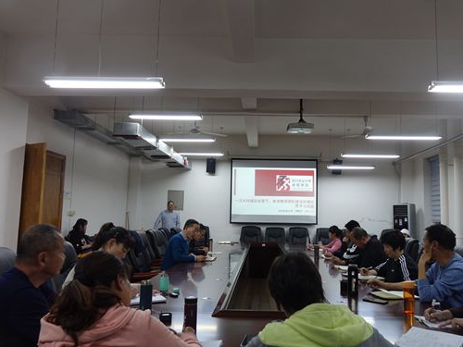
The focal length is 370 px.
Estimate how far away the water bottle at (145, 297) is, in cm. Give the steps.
Edges: (146, 282), (146, 309)
Real size ≈ 14.3 cm
Apparent size = 309 - 282 = 27 px
Depth = focal length · real size / apparent size = 370 · 14.3 / 27 = 196.0 cm
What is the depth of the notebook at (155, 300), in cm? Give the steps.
Edges: (130, 301), (165, 297)
Real size ≈ 21.2 cm
Apparent size = √((165 - 130)² + (301 - 297)²) = 35 px
Depth = focal length · real size / apparent size = 370 · 21.2 / 35 = 224.1 cm
